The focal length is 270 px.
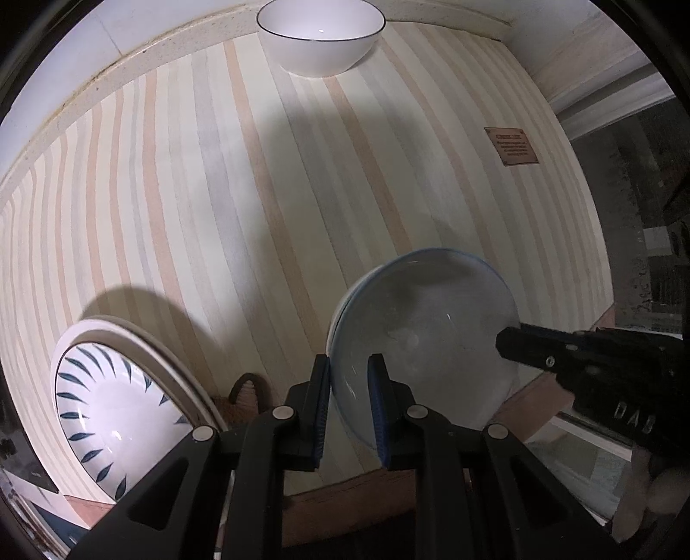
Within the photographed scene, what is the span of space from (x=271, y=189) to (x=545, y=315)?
0.29 meters

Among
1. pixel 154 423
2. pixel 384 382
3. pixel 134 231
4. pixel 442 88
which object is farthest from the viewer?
pixel 442 88

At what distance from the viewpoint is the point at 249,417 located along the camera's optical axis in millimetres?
179

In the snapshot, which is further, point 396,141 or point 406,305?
point 396,141

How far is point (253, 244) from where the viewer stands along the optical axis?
0.18 metres

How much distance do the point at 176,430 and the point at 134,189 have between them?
199mm

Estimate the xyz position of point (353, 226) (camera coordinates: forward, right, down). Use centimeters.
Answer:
(19.0, 0.5, -4.6)

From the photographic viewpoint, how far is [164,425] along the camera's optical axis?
141mm

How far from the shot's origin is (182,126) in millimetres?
167

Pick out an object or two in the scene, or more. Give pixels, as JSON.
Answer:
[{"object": "pale blue bowl", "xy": [427, 340]}]

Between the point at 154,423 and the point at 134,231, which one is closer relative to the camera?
the point at 154,423

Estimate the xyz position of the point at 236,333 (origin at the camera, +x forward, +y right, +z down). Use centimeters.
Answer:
(17.8, -8.0, 3.2)

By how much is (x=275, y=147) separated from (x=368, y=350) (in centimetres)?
16.4

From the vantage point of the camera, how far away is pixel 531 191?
8.60 inches

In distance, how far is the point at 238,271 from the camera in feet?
0.58

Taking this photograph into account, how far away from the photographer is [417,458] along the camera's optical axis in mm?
61

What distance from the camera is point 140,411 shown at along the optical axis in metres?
0.14

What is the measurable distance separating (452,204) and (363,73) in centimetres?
15.4
